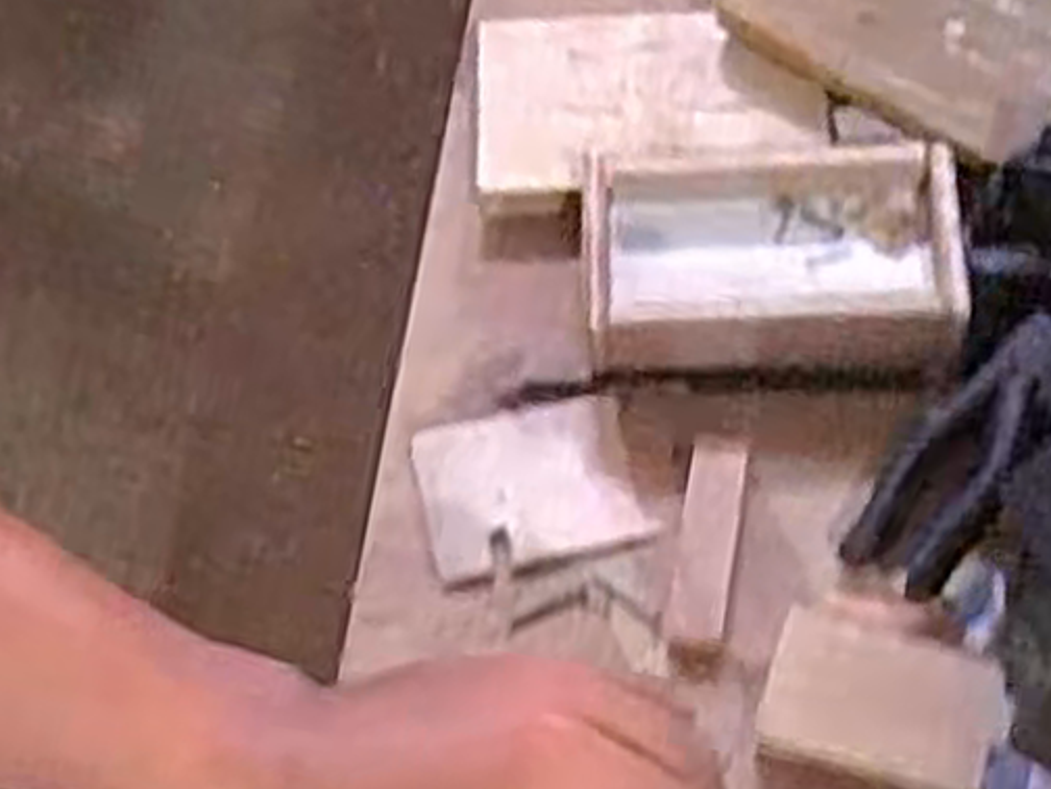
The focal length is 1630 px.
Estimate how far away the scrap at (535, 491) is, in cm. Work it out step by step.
Edges: (428, 560), (655, 509)
Real span ≈ 8.8 cm
Apparent span = √((655 - 428)² + (560 - 509)²) = 233 px
Distance from the camera = focal length · real span / apparent span = 1630 · 8.8 / 233 = 61.6 cm
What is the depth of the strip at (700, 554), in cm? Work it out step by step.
Edges: (722, 438), (687, 671)
Real span ≈ 8.8 cm
Apparent span = √((722 - 687)² + (671 - 438)²) = 236 px
Distance from the camera = focal length · real span / apparent span = 1630 · 8.8 / 236 = 60.8 cm
